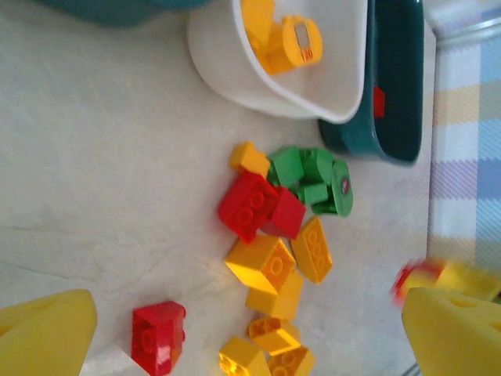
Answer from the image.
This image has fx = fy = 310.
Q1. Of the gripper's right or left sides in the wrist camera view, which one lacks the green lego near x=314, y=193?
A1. left

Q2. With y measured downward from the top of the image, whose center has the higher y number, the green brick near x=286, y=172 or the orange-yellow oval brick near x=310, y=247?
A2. the orange-yellow oval brick

